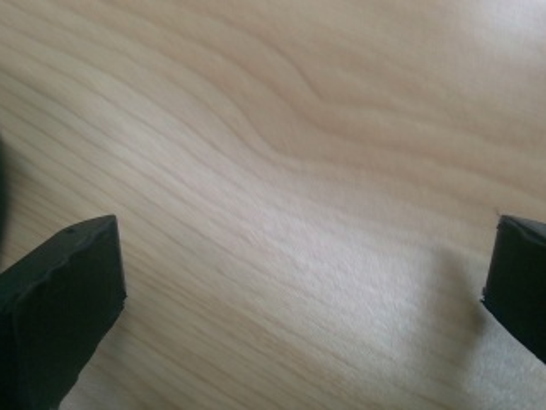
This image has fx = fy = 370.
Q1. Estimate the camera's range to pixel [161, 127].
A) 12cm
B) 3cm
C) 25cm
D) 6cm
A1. A)

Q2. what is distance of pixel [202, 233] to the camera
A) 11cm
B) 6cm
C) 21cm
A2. A)

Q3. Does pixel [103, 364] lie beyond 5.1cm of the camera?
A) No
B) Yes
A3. B)

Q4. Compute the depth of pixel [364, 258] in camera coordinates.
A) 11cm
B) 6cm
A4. A)

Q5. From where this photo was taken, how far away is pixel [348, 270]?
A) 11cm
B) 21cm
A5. A)

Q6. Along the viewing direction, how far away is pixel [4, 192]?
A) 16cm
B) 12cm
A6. B)

